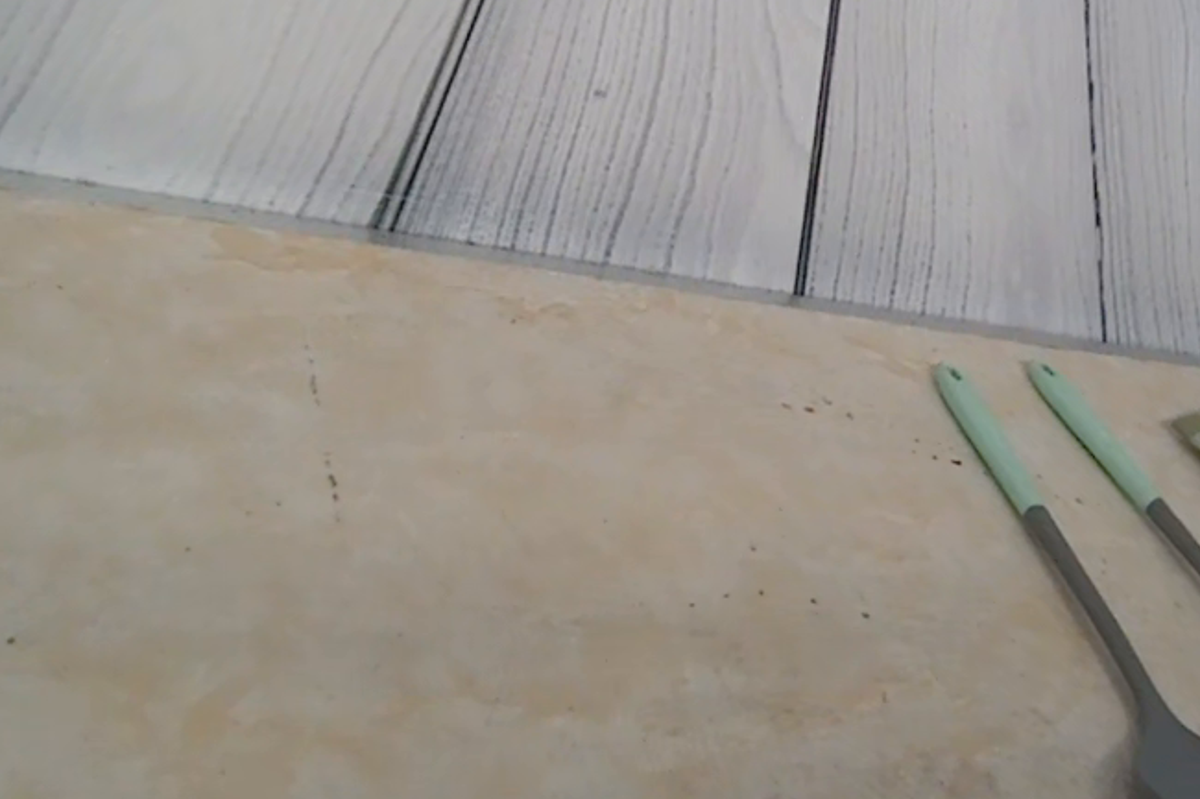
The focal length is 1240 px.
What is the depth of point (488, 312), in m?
0.552
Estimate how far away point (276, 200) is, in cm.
55.5
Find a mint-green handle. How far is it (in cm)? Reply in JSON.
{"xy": [953, 384], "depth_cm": 64.5}
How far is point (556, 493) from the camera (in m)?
0.482
